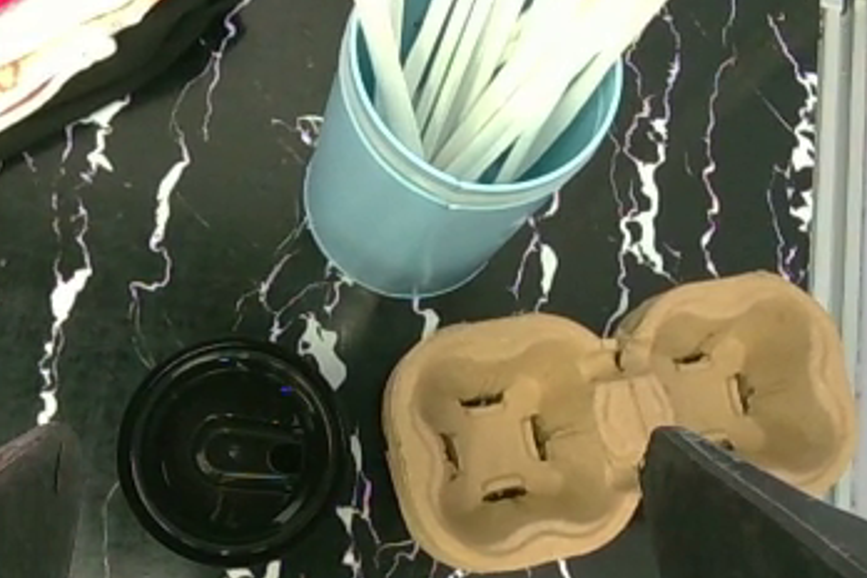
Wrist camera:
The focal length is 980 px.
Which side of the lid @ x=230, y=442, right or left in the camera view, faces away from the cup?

left

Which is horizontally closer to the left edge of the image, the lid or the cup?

the lid

